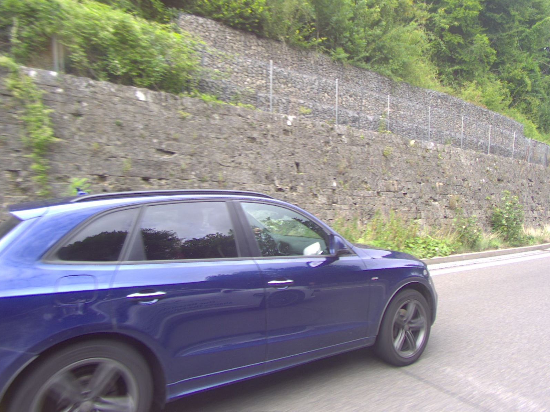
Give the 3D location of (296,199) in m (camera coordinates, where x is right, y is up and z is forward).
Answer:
(0.54, 0.17, 8.72)

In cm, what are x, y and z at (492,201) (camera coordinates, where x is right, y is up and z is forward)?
(931, 18, 1472)

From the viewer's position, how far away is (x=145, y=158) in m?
6.85

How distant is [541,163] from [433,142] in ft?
44.6

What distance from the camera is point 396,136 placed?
38.8 ft

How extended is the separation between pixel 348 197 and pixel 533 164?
595 inches

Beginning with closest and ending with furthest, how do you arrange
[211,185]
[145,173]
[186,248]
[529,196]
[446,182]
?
1. [186,248]
2. [145,173]
3. [211,185]
4. [446,182]
5. [529,196]

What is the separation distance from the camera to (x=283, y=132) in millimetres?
9102

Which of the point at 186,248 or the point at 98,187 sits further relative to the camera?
the point at 98,187

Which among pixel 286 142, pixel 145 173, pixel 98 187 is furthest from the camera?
pixel 286 142

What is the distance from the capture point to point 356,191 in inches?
393

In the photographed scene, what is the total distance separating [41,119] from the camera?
5.94 meters

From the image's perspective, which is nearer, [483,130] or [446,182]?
[446,182]

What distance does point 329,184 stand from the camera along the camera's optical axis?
30.9 ft

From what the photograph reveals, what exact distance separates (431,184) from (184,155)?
29.3ft

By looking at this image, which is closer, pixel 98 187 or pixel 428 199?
pixel 98 187

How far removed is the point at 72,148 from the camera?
6216 millimetres

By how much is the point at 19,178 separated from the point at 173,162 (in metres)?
2.70

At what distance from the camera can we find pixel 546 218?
17991 millimetres

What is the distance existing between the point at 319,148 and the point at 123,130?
5.15m

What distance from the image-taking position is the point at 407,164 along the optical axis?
1180 cm

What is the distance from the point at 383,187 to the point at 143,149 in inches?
286

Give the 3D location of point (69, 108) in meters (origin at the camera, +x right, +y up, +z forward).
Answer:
(-3.86, 1.76, 6.30)
